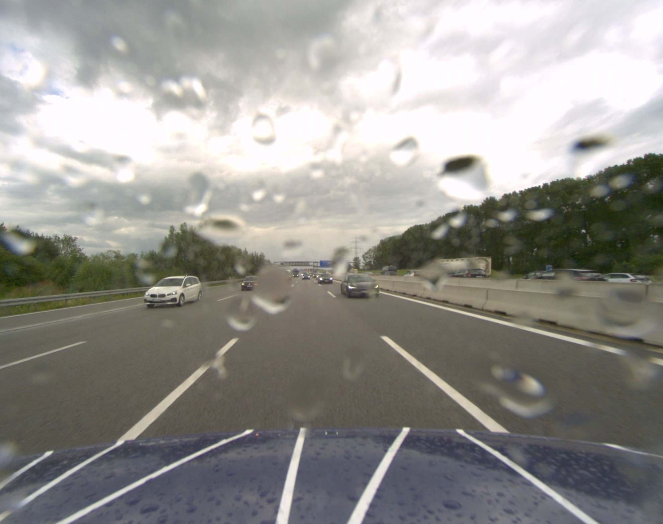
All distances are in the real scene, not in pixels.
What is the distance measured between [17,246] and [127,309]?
4815 centimetres

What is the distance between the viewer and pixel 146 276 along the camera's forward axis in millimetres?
31672

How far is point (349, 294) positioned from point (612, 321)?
15.0m

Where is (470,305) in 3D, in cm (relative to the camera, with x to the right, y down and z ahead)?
(549, 176, 1268)

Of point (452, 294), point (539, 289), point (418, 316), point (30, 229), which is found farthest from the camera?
point (30, 229)

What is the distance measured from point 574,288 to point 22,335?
65.6 ft

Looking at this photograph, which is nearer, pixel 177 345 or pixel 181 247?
pixel 177 345

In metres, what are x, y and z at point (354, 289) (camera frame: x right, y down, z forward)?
(1.48, 1.86, 20.53)

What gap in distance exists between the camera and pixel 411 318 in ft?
35.2

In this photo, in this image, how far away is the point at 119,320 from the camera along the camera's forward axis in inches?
442

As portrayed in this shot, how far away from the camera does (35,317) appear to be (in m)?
12.8

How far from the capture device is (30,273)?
3811 cm

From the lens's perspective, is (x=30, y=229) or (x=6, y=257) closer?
(x=6, y=257)

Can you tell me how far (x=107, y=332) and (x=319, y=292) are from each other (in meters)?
16.9

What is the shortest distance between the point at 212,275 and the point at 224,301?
33.2 meters

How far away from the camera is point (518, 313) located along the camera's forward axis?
32.6ft

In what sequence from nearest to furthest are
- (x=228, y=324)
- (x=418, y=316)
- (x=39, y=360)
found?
(x=39, y=360) → (x=228, y=324) → (x=418, y=316)

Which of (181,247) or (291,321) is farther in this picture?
(181,247)

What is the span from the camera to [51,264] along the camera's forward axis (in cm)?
4814

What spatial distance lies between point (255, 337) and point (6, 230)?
63.5m

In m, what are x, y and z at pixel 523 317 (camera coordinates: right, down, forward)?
(5.69, 1.67, 9.63)

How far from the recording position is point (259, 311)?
43.4 ft

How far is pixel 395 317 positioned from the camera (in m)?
11.0
